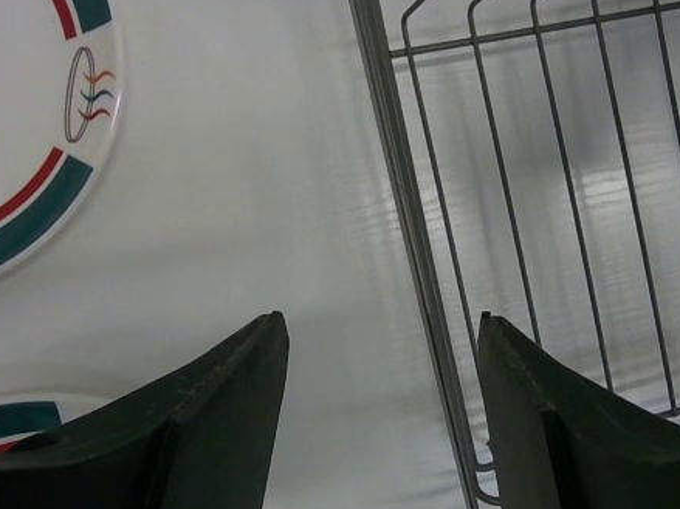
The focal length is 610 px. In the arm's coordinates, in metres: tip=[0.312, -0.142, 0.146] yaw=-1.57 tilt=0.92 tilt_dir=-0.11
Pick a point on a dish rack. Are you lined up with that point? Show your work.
Dish rack: pixel (620, 136)
Spot straight below the gripper: (347, 306)
Gap right in the picture ≈ 0.134 m
Gap up in the picture ≈ 0.083 m
Picture right, in the arm's axes = (cos(yaw), sin(yaw)) = (cos(-1.57), sin(-1.57)) = (0.001, -1.000)
Picture up, in the arm's axes = (-sin(yaw), cos(yaw)) = (1.000, 0.001)
Move = gap right · picture right + gap up · picture up = 0.134 · (0.001, -1.000) + 0.083 · (1.000, 0.001) = (0.083, -0.134) m
Target = tip + move = (0.312, -0.142) + (0.083, -0.134) = (0.395, -0.276) m
Distance to move = √(0.083² + (-0.134)²) = 0.158 m
Lined up (within 0.02 m)? 0.158 ≥ 0.02, so no
